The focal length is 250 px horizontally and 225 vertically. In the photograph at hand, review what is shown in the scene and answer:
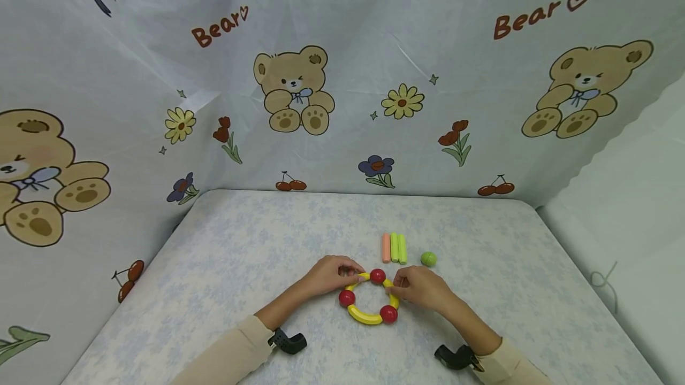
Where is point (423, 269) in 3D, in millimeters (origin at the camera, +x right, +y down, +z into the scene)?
(164, 166, 488)

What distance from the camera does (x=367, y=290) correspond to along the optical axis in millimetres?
544

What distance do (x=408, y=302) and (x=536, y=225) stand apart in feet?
1.44

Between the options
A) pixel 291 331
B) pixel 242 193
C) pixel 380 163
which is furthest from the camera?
pixel 242 193

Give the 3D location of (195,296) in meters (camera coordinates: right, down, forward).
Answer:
(-0.310, 0.248, 0.539)

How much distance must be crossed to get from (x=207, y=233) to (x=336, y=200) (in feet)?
1.21

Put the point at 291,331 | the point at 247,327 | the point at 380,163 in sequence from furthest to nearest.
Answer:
the point at 380,163 → the point at 291,331 → the point at 247,327

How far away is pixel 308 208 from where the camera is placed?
74.0 centimetres

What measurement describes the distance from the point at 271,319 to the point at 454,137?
1.984ft

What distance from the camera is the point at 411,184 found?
751 millimetres

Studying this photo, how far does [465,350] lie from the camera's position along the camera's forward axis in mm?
413

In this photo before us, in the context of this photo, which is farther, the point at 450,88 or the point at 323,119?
the point at 323,119

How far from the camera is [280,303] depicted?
463 mm

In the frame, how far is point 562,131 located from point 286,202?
737 millimetres

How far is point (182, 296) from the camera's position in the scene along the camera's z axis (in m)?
0.54

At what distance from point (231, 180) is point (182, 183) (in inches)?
5.93

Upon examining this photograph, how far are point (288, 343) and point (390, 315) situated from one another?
7.61 inches

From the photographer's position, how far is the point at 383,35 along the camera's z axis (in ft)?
1.56

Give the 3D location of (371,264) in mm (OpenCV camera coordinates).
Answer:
(76, 189, 590)

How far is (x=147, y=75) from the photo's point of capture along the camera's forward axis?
0.43 metres

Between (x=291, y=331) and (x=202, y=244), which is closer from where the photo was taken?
(x=291, y=331)

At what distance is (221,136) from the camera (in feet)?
2.27
